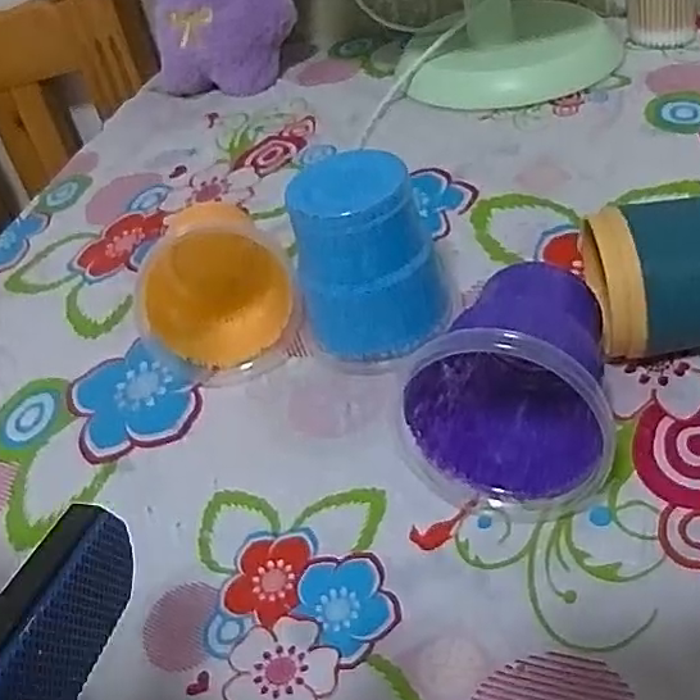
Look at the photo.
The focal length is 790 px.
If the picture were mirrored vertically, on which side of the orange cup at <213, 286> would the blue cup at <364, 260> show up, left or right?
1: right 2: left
1
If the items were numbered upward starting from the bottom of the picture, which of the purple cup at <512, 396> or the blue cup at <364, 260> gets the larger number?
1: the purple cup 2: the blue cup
2
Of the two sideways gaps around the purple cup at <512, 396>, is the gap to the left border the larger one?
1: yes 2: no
1
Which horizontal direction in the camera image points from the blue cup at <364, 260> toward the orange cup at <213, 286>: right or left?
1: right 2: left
2
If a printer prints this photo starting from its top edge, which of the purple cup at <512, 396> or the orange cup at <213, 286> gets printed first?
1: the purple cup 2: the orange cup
2
